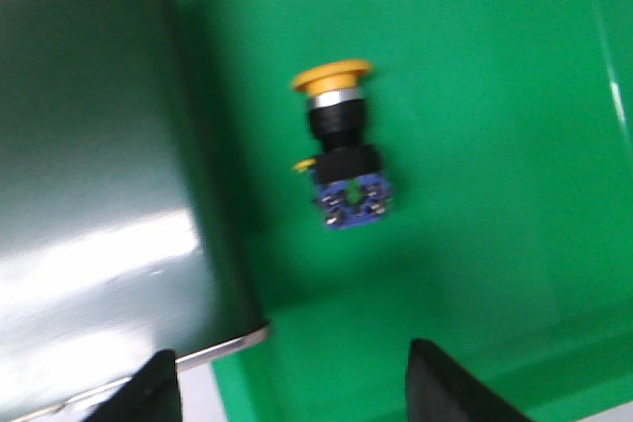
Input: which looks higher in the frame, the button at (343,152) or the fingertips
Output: The button at (343,152) is higher in the frame.
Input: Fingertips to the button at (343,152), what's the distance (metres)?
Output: Looks like 0.151 m.
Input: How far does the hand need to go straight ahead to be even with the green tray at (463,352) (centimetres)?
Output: Around 14.5 cm forward.
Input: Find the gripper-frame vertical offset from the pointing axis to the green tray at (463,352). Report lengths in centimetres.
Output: You'd move 8.2 cm down.
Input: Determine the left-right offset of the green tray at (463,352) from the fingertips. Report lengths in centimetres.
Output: About 8.9 cm right.
